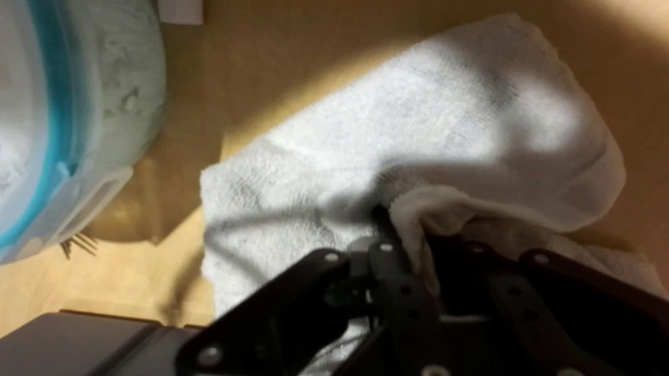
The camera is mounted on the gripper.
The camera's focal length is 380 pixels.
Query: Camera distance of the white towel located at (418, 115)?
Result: 163 millimetres
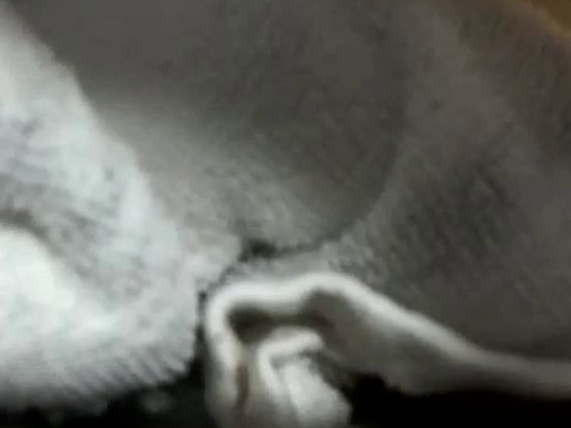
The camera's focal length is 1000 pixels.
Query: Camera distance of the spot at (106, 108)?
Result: 108 millimetres
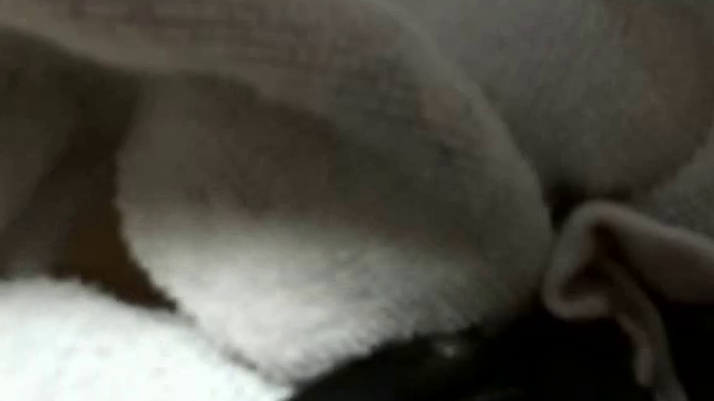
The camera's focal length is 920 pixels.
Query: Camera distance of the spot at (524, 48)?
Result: 119 millimetres
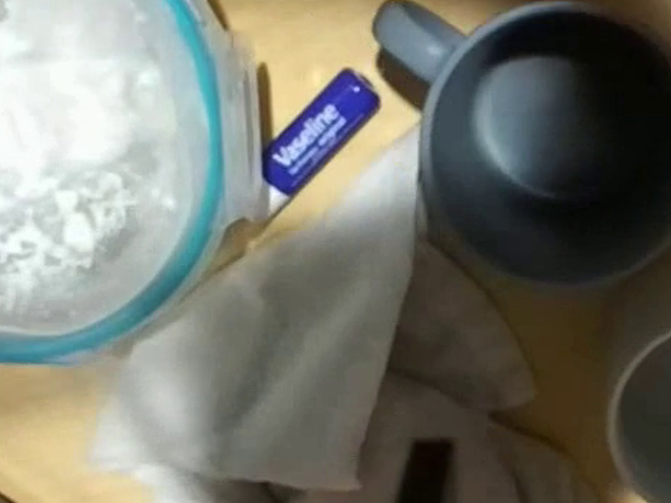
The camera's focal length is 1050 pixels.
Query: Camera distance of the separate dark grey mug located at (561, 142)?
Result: 398 millimetres
